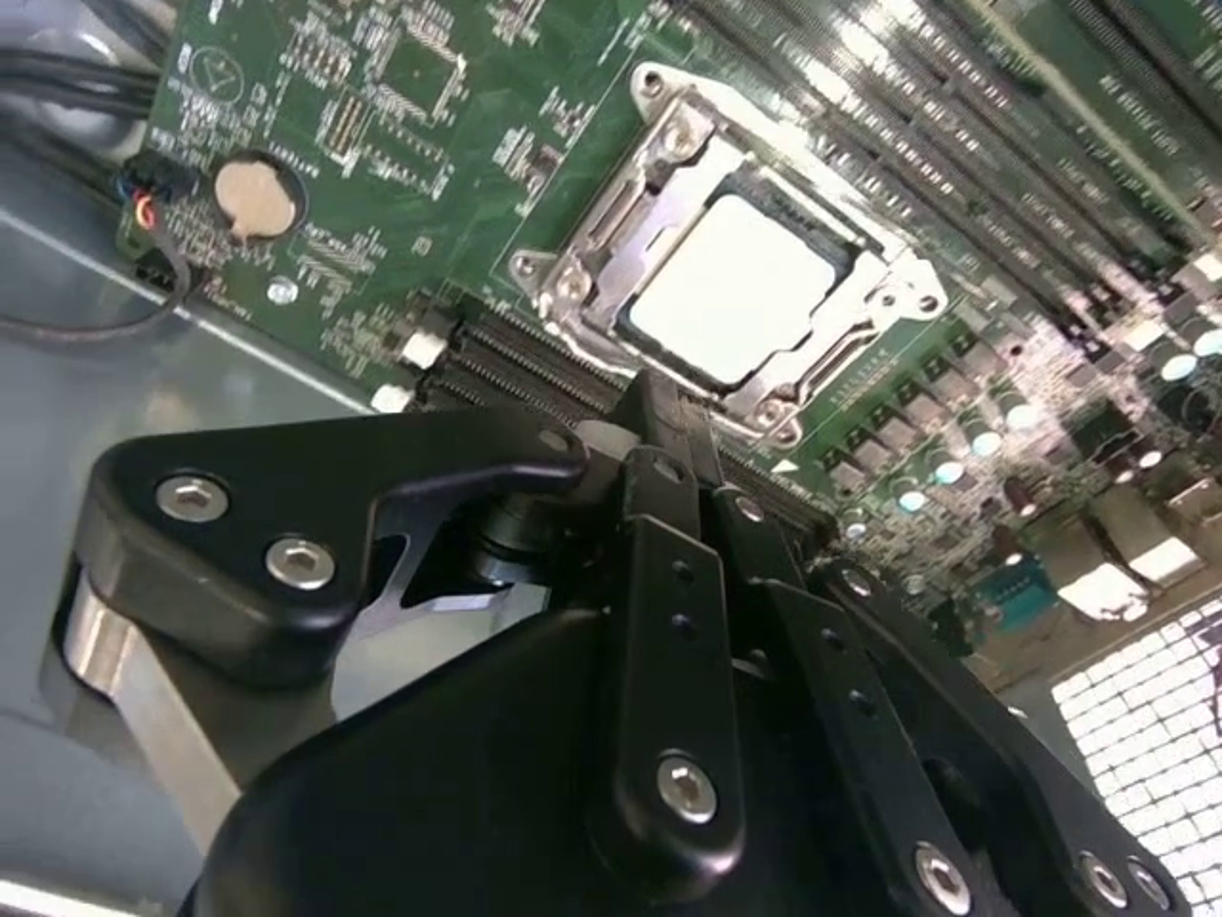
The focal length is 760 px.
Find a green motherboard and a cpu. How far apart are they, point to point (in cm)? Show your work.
Green motherboard: pixel (361, 117), depth ≈ 18.3 cm
Cpu: pixel (737, 289), depth ≈ 19.7 cm
Offset in the image plane ≈ 10.2 cm
Depth offset = 19.7 − 18.3 = 1.4 cm
Total distance = √(offset in the image plane² + depth offset²) = √(10.2² + 1.4²) = 10.3 cm
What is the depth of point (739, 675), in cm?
9.0
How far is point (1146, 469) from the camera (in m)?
0.234
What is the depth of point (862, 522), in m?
0.247
